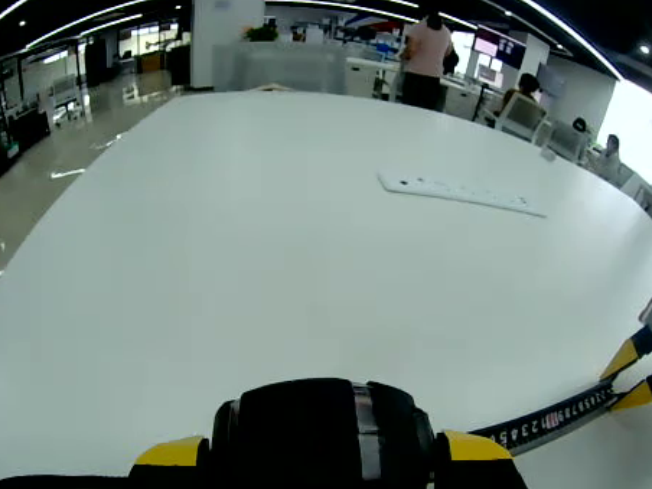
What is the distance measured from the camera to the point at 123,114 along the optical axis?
3.382 m

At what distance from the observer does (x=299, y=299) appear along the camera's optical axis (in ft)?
0.716

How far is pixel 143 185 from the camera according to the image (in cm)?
33.1

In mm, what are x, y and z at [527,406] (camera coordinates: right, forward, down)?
(145, 161, 110)

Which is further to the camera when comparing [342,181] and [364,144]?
[364,144]

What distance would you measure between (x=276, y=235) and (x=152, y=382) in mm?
163

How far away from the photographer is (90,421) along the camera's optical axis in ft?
0.398

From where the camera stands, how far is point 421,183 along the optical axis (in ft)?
1.320

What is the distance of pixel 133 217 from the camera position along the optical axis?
278 millimetres

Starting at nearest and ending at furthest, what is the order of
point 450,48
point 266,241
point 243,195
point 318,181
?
1. point 266,241
2. point 243,195
3. point 318,181
4. point 450,48

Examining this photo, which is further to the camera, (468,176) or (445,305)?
(468,176)

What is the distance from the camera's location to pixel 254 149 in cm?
42.8

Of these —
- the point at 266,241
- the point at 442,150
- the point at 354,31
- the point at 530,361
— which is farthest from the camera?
the point at 354,31

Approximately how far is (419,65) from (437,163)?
8.199 ft

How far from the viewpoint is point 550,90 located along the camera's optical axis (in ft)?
9.985

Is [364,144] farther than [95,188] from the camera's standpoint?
Yes

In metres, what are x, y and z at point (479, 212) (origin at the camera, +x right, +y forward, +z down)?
(0.201, 0.369, -0.047)

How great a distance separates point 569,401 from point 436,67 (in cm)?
292.2

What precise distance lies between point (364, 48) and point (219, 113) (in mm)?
5042

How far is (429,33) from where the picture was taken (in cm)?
214.6

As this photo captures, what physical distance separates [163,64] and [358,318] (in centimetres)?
627.2

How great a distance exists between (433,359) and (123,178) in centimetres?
41.9

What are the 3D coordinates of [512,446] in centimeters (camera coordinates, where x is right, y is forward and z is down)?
(11.5, 13.0, 11.9)
